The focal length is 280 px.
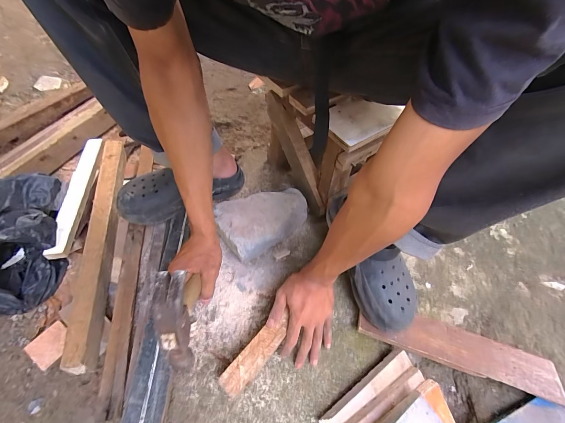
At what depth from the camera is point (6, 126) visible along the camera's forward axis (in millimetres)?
734

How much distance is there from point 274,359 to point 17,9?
1.752 m

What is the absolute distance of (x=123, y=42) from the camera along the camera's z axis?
1.365 ft

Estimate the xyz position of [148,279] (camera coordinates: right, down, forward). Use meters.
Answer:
(-0.260, 0.132, 0.541)

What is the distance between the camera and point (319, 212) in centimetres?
67.0

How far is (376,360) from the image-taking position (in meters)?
0.521

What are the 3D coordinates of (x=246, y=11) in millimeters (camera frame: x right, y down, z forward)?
(-51, -287, 400)

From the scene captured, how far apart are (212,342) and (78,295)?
239mm

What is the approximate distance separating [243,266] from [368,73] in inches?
16.77

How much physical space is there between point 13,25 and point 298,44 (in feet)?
4.799

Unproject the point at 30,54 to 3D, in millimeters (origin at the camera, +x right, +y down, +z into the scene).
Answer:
(-957, -598, 1061)

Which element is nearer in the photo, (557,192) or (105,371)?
(557,192)

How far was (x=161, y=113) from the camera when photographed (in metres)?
0.378

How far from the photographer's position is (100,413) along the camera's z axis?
411mm

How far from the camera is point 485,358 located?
0.506 meters

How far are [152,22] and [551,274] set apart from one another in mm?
917

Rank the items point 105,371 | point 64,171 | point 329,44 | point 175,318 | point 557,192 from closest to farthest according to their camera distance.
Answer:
1. point 557,192
2. point 175,318
3. point 329,44
4. point 105,371
5. point 64,171

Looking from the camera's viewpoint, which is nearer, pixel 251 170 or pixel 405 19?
pixel 405 19

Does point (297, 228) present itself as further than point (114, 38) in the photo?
Yes

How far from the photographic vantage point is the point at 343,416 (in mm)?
448

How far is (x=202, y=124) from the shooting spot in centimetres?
39.8

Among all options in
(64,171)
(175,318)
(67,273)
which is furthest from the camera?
(64,171)

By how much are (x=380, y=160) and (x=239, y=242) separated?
1.181ft
